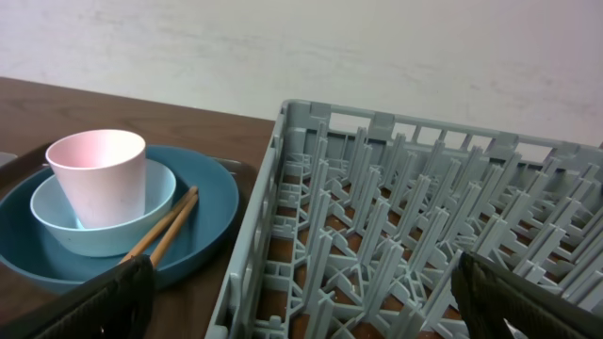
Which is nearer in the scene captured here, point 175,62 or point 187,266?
point 187,266

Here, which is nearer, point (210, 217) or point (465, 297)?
point (465, 297)

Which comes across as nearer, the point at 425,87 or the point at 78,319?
the point at 78,319

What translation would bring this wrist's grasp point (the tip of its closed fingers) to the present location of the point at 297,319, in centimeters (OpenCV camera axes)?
(-0.1, 9.3, 16.2)

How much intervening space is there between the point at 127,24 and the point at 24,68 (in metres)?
0.26

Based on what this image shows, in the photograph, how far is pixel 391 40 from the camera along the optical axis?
0.53 m

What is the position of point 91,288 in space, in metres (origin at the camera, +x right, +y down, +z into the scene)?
(-0.049, 0.029, 0.072)

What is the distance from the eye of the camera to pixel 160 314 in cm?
24.7

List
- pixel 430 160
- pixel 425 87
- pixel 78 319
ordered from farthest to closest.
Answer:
pixel 425 87 > pixel 430 160 > pixel 78 319

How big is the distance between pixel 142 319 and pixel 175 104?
59.2cm

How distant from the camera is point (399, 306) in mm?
277

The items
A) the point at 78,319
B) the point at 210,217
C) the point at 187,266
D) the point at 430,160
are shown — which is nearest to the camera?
the point at 78,319

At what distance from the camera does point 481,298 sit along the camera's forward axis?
7.6 cm

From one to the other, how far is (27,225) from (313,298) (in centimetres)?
25.6

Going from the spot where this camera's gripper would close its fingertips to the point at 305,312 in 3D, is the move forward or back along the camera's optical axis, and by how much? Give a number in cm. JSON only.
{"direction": "forward", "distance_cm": 16.8}

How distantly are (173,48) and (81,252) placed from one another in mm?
427

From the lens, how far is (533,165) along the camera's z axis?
1.374 ft

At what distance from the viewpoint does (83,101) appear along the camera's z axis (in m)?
0.57

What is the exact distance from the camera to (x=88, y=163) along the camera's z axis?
0.28 m

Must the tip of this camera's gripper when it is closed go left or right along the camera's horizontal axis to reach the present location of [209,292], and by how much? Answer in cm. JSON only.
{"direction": "left", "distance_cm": 7.9}

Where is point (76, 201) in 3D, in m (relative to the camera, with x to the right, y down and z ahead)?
(-0.191, 0.028, 0.261)

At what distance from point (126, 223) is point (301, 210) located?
0.19 metres

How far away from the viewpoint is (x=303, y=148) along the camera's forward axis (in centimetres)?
44.2

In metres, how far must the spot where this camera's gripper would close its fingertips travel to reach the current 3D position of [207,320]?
0.19

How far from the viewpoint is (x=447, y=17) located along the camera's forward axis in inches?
20.07

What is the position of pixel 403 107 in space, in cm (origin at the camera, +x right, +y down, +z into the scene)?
(20.4, -11.8, 59.4)

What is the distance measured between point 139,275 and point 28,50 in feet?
2.44
